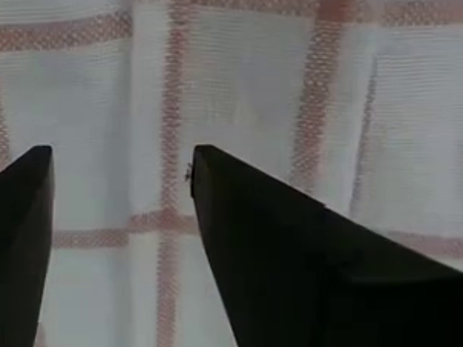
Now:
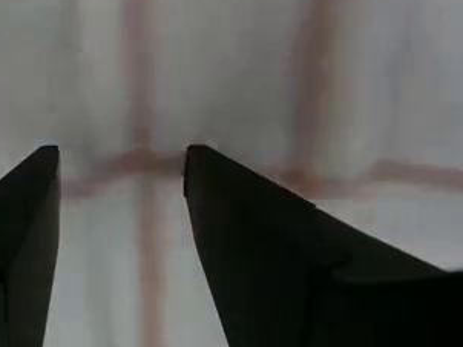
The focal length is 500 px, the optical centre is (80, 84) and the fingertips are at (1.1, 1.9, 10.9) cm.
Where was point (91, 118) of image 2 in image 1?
[130, 182]
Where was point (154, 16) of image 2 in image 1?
[185, 108]
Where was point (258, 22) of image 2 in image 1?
[264, 119]
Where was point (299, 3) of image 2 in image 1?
[295, 109]
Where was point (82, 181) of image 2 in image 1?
[119, 231]
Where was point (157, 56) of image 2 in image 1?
[186, 136]
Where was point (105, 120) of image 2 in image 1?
[141, 184]
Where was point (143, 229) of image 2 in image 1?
[165, 276]
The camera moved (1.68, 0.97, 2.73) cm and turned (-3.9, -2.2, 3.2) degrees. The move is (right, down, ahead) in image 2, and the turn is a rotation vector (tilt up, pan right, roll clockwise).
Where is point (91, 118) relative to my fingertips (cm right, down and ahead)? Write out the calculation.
In image 1: (130, 182)
Lens distortion: small
Corrected for the turn = (130, 182) rotated by (3.9, 2.2, -3.2) degrees = (153, 144)
Parallax in x = 153 - 91 = 62 px
Pixels from centre = 153 - 80 = 73 px
Depth = (focal length · move right - pixels from centre · move ahead) / parallax = (500 · 1.68 - 73 · 2.73) / 62 = (840 - 199.29) / 62 = 640.71 / 62 = 10.3 cm
Right of the camera = (x - centre x) · depth / focal length = (91 - 80) · 10.3 / 500 = 0.2 cm
Down from the camera = (y - centre y) · depth / focal length = (118 - 84) · 10.3 / 500 = 0.7 cm
From the fingertips = (right, down, depth) - fingertips = (0.2, 0.7, 10.3) - (1.1, 1.9, 10.9) = (-0.9, -1.2, -0.6) cm
If I closed now, would that point be between the fingertips? maybe
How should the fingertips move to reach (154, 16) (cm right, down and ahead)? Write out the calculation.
In image 1: (185, 108)
Lens distortion: small
Corrected for the turn = (185, 108) rotated by (3.9, 2.2, -3.2) degrees = (205, 68)
Parallax in y = 68 - 16 = 52 px
Pixels from centre = 68 - 84 = -16 px
Depth = (focal length · move down - pixels from centre · move ahead) / parallax = (500 · 0.97 - (-16) · 2.73) / 52 = (485 - (-43.68)) / 52 = 528.68 / 52 = 10.2 cm
Right of the camera = (x - centre x) · depth / focal length = (154 - 80) · 10.2 / 500 = 1.5 cm
Down from the camera = (y - centre y) · depth / focal length = (16 - 84) · 10.2 / 500 = -1.4 cm
From the fingertips = (right, down, depth) - fingertips = (1.5, -1.4, 10.2) - (1.1, 1.9, 10.9) = (0.4, -3.3, -0.7) cm
If I closed now, would that point be between the fingertips? no
